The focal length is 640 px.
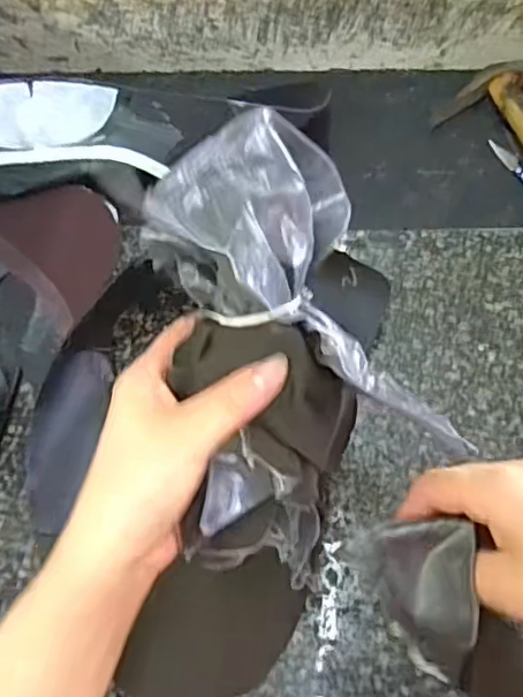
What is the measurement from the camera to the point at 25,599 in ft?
0.999

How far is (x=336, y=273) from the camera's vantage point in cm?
44.9

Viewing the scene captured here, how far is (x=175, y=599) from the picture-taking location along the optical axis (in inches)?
15.48

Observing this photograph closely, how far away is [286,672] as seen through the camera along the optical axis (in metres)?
0.379

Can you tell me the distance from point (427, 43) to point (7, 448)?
48.4 centimetres

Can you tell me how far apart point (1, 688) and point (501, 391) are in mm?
322

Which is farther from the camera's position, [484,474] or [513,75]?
[513,75]

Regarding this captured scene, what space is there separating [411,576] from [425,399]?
139 mm

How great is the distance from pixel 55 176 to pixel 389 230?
0.278 m

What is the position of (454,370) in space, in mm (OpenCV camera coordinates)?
(133, 14, 440)

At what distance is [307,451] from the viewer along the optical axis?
0.318 m

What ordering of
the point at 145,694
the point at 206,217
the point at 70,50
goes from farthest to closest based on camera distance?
the point at 70,50 → the point at 145,694 → the point at 206,217

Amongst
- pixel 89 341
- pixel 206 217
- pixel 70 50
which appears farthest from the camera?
pixel 70 50

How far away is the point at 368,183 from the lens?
0.535 metres

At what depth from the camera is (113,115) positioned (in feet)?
1.698

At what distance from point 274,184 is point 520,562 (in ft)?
0.657

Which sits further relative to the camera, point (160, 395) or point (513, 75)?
point (513, 75)

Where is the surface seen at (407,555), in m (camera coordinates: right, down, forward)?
(0.072, 0.100, 0.326)

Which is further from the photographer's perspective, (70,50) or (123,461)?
(70,50)

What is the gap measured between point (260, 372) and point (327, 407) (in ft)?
0.133

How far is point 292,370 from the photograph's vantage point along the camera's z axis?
0.310 metres

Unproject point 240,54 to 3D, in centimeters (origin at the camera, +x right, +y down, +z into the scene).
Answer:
(-2.0, -28.1, 59.1)

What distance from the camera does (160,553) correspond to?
12.28 inches
